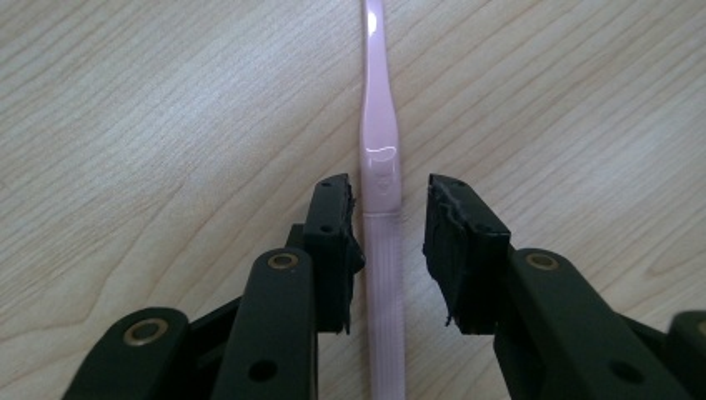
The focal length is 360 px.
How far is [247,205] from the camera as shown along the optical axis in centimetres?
11.9

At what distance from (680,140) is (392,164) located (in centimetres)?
10.6

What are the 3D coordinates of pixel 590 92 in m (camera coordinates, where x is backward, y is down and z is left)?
(-0.122, -0.037, -0.081)

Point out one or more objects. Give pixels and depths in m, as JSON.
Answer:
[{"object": "toothbrush", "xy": [382, 207], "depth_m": 0.118}]

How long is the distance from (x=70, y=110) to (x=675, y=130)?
200 mm

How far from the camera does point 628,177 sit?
0.424 feet

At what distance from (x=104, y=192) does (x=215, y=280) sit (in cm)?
4.5

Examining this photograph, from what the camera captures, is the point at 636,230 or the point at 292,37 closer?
the point at 292,37

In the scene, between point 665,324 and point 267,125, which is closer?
point 267,125

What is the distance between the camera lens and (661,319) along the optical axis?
14.2 centimetres

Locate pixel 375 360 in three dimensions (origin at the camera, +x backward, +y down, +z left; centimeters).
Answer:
(-13.0, 5.8, -0.8)

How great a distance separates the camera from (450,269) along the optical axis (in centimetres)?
8.4

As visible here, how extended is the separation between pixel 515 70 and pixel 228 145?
96 millimetres

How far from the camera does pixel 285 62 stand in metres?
0.111

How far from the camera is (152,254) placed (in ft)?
0.389

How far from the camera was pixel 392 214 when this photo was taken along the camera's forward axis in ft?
0.392

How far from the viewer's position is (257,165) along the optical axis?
116 mm
